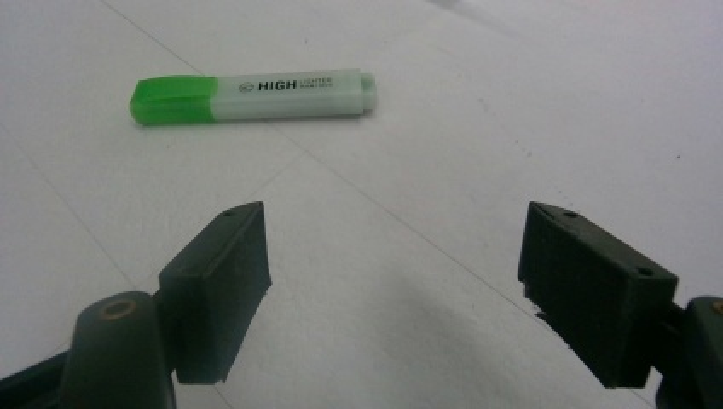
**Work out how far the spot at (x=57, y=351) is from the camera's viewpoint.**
roughly 0.129 m

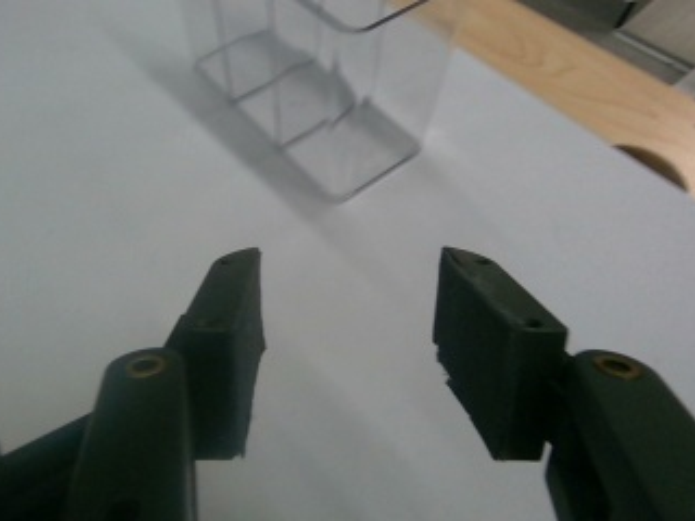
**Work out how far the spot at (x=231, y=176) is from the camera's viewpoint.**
roughly 0.219 m

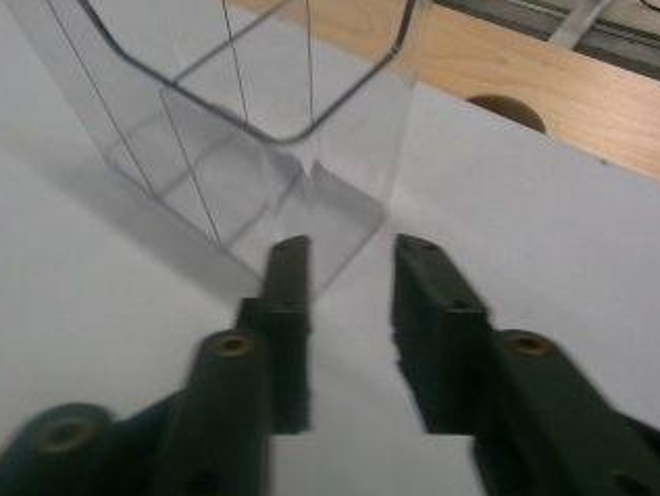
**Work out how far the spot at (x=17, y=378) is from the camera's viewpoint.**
roughly 0.153 m

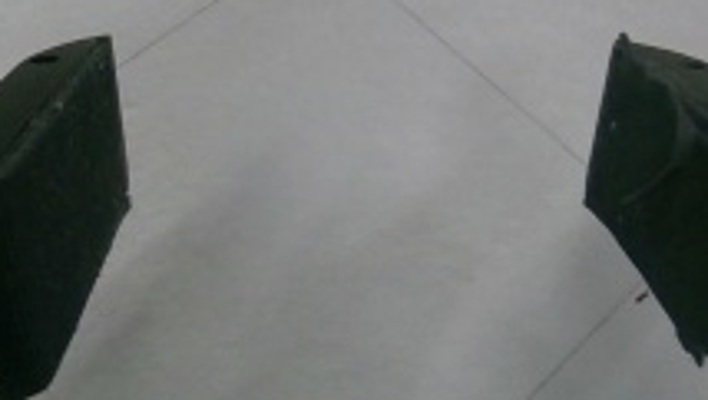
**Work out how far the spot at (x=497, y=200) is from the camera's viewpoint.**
roughly 0.127 m

